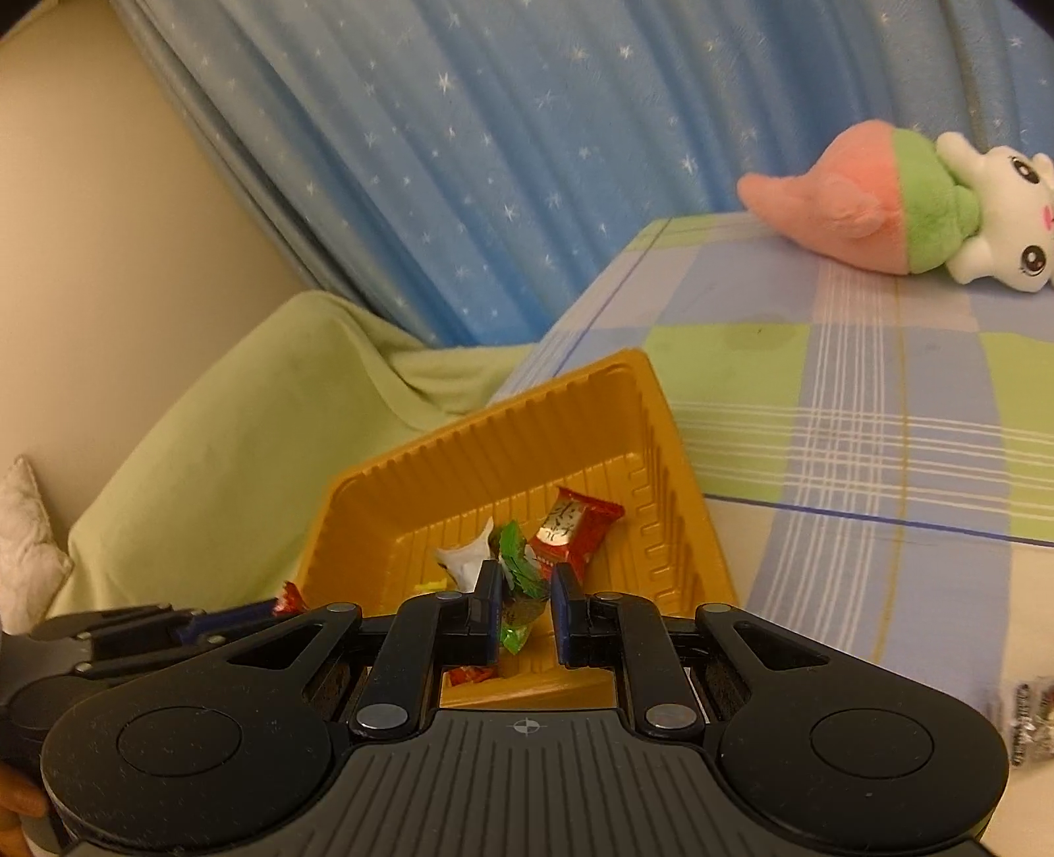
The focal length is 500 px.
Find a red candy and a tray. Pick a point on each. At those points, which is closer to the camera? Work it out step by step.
Red candy: pixel (576, 525), depth ≈ 28.4 cm
Tray: pixel (598, 430), depth ≈ 33.7 cm
Compare the depths: 28.4 < 33.7
Answer: red candy
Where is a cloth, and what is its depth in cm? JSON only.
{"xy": [206, 516], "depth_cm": 94.0}
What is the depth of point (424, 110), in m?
0.68
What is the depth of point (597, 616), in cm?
9.6
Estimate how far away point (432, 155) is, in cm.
83.3
